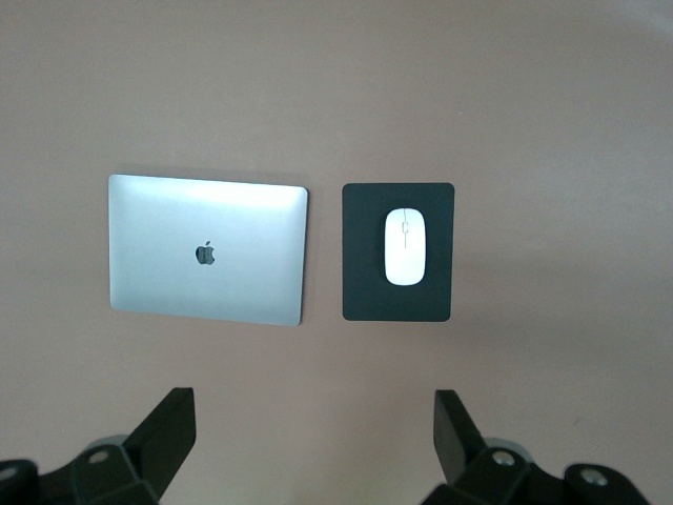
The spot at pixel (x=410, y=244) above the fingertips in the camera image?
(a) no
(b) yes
b
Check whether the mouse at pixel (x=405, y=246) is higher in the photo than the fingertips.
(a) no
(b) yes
b
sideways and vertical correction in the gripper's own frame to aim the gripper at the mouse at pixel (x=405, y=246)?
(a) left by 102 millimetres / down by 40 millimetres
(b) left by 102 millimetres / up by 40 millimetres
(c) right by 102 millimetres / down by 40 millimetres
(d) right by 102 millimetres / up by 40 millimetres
d
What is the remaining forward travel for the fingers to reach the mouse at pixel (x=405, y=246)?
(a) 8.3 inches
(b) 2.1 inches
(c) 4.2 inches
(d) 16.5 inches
d
